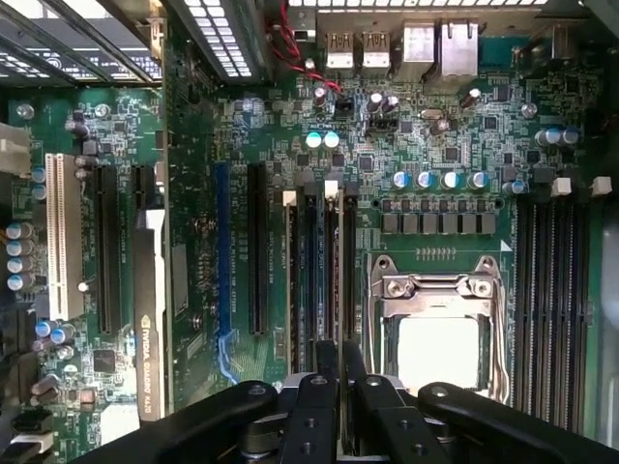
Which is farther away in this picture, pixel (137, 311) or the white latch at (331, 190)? the white latch at (331, 190)
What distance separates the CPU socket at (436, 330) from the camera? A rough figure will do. approx. 20 centimetres
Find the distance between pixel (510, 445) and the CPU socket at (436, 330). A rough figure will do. approx. 12 centimetres
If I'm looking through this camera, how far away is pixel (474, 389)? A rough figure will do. approx. 20 centimetres
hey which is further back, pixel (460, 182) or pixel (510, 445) pixel (460, 182)
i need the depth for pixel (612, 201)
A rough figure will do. approx. 20 centimetres
